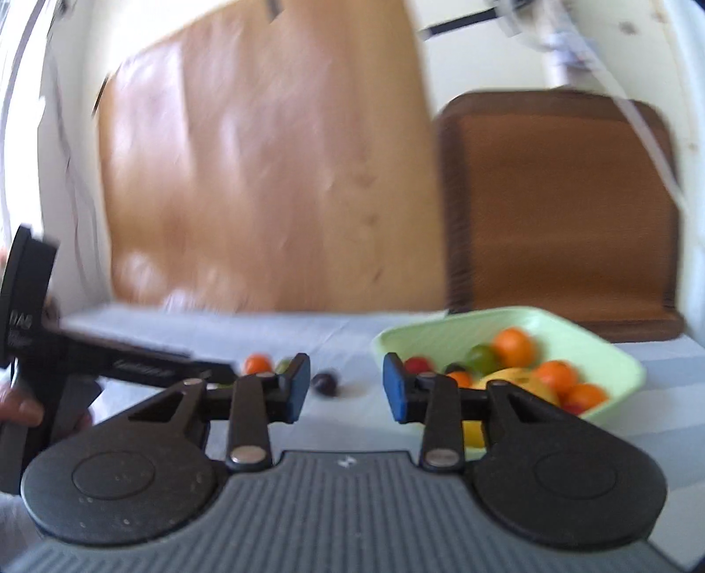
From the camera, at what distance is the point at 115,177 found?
2.008 ft

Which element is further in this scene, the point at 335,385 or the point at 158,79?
the point at 158,79

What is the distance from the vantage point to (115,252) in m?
0.679

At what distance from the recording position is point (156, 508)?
0.123 feet

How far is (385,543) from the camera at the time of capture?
1.43 inches

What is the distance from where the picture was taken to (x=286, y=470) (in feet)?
0.172

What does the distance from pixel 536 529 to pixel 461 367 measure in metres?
0.223

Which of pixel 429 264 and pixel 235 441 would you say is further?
pixel 429 264

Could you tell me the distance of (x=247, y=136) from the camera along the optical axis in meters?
0.480

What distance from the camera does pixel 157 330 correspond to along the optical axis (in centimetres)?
47.9

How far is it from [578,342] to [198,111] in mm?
640

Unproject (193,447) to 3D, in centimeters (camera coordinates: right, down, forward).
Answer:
(-3.0, 3.3, 5.5)

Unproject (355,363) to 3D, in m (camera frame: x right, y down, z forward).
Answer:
(0.012, 0.086, 0.343)

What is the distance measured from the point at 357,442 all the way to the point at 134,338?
41.2 centimetres

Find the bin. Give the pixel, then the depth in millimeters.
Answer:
[617, 357], 177 millimeters

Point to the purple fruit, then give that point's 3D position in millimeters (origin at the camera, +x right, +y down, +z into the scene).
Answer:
(326, 382), at (-15, 87, 278)

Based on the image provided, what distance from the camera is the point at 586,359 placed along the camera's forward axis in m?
0.209

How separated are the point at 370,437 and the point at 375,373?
0.096 meters
